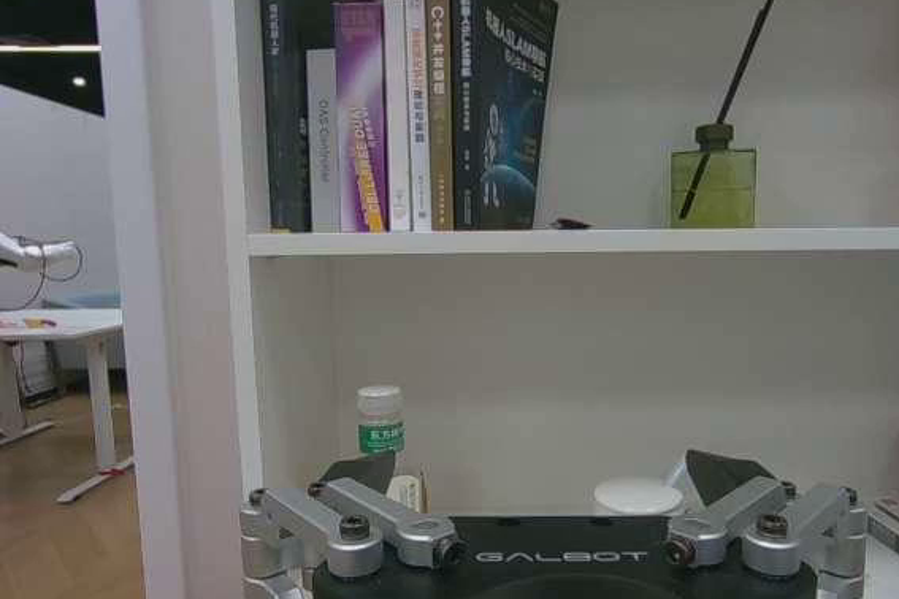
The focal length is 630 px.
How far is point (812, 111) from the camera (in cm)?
74.0
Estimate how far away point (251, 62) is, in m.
0.529
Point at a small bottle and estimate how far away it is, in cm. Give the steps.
Location: (723, 195)
Opposite edges: (671, 175), (755, 175)
Size in pixels = 755 - 671 = 84 px
True size: about 8.9 cm
Depth = focal length * true size / size in pixels = 630 * 8.9 / 84 = 66.8 cm
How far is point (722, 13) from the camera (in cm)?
72.3
